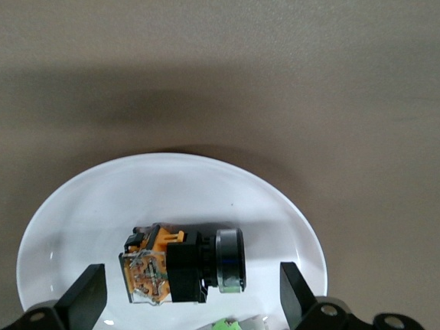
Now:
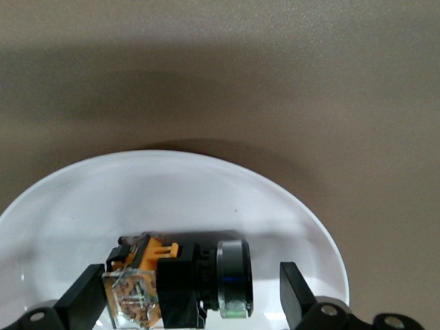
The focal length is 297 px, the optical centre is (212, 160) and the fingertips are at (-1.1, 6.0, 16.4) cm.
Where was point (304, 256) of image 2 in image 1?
[289, 241]
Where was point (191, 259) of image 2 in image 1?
[195, 243]
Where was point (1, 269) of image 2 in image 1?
[36, 251]
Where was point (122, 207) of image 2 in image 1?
[136, 201]
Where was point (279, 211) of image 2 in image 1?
[268, 205]
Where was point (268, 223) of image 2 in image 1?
[258, 214]
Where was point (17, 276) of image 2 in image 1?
[47, 258]
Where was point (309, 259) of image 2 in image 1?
[293, 243]
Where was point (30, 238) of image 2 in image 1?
[59, 227]
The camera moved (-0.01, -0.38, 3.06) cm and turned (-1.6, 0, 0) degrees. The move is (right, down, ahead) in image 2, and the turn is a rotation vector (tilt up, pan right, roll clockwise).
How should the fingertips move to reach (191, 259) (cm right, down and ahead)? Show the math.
In image 1: (195, 243)
Lens distortion: small
With the camera's turn undone = (195, 243) rotated by (1.6, 0, 0) degrees = (195, 234)
Shift in y = 234 - 259 = -25 px
Pixels from centre = 234 - 160 = 74 px
Depth = (focal length · move down - pixels from centre · move ahead) / shift = (297 · (-0.38) - 74 · 3.06) / (-25) = (-112.86 - 226.44) / (-25) = -339.3 / (-25) = 13.6 cm
Right of the camera = (x - centre x) · depth / focal length = (191 - 212) · 13.6 / 297 = -1.0 cm
Down from the camera = (y - centre y) · depth / focal length = (259 - 160) · 13.6 / 297 = 4.5 cm
Offset = (right, down, depth) - fingertips = (-1.0, 4.5, 13.6) - (-1.1, 6.0, 16.4) = (0.1, -1.5, -2.8) cm
If I closed now, would that point be between the fingertips? maybe
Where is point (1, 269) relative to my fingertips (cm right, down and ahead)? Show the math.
In image 1: (36, 251)
Lens distortion: small
With the camera's turn undone = (36, 251) rotated by (1.6, 0, 0) degrees = (37, 242)
Shift in x = 37 - 1 = 36 px
Pixels from centre = 37 - 212 = -175 px
Depth = (focal length · move right - pixels from centre · move ahead) / shift = (297 · (-0.01) - (-175) · 3.06) / 36 = (-2.97 - (-535.5)) / 36 = 532.53 / 36 = 14.8 cm
Right of the camera = (x - centre x) · depth / focal length = (1 - 212) · 14.8 / 297 = -10.5 cm
Down from the camera = (y - centre y) · depth / focal length = (269 - 160) · 14.8 / 297 = 5.4 cm
Offset = (right, down, depth) - fingertips = (-10.5, 5.4, 14.8) - (-1.1, 6.0, 16.4) = (-9.4, -0.6, -1.6) cm
If I closed now, would that point be between the fingertips? no
